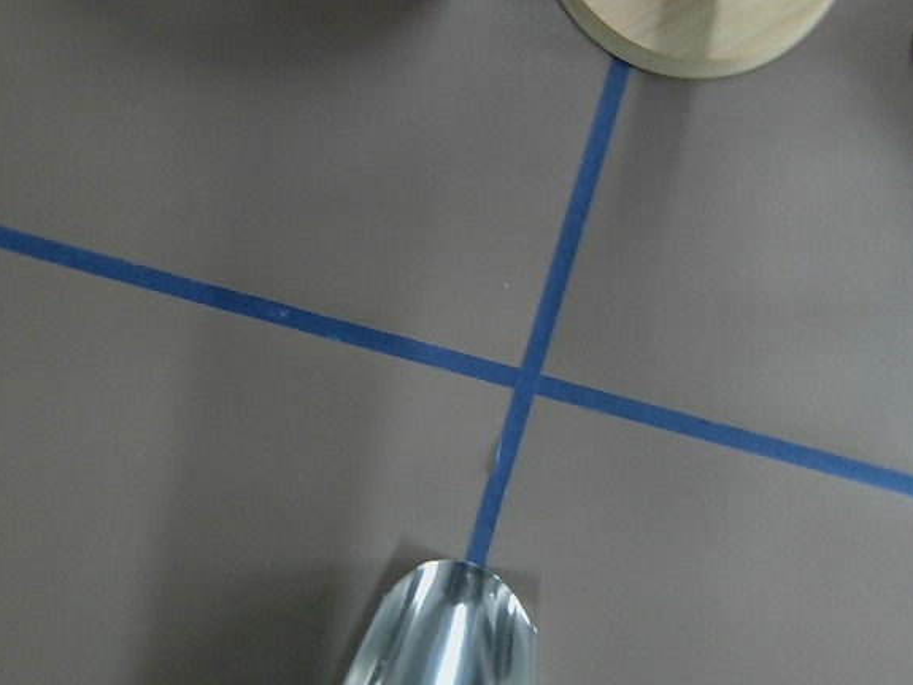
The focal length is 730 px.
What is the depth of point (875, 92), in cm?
35.6
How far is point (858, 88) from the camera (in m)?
0.356
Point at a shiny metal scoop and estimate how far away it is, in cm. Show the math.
Location: (450, 625)
Endpoints: (372, 622), (529, 622)
Apparent span = 529 - 372 = 157 px
Real span: about 7.3 cm
Distance from the camera = focal length * real span / apparent span = 730 * 7.3 / 157 = 33.9 cm
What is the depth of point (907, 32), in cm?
35.7
